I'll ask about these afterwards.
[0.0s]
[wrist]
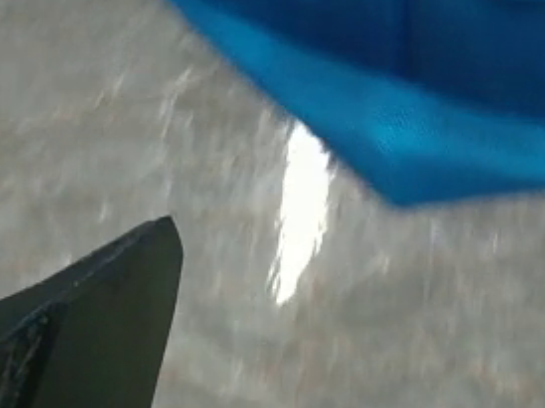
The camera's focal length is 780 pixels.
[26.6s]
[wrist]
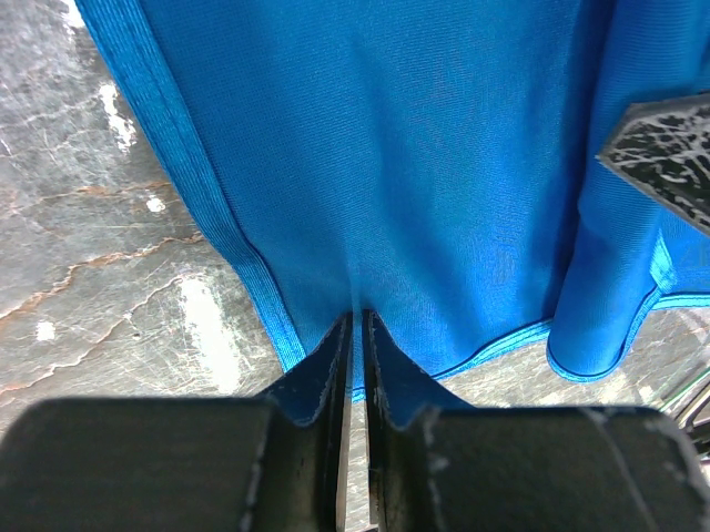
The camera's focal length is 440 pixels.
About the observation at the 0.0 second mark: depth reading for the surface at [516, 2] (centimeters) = 18
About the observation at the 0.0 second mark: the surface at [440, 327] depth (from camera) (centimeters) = 22
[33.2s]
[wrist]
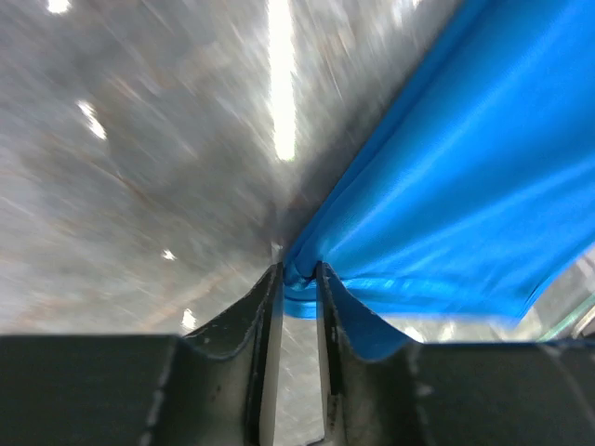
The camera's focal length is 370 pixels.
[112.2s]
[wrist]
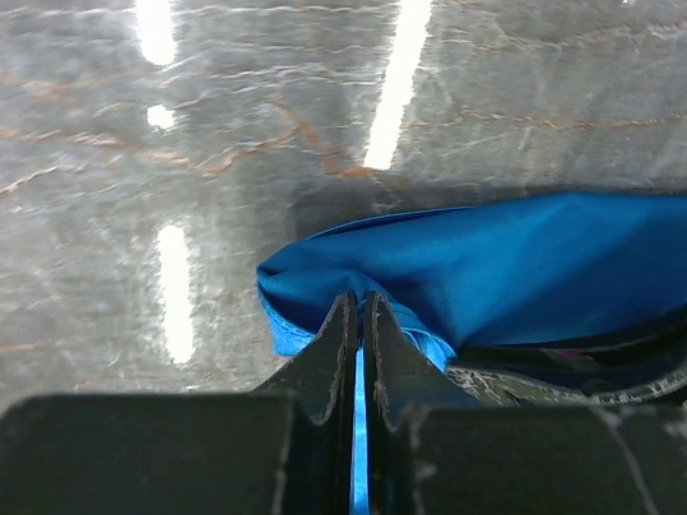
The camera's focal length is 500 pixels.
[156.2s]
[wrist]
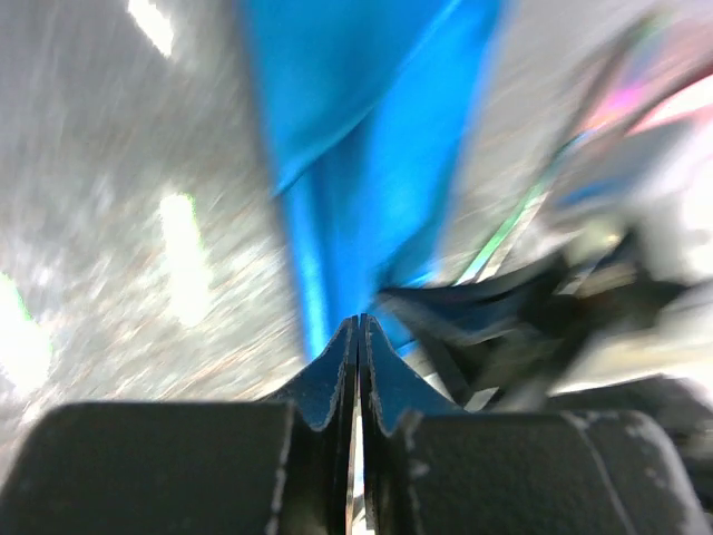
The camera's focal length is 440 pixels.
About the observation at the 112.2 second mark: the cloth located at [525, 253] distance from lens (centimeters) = 20
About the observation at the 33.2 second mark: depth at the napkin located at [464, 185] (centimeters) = 16
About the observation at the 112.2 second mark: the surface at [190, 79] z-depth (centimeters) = 15
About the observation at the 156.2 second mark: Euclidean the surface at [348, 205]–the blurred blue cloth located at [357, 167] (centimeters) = 2
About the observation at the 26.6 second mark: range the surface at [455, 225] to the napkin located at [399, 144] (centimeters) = 4
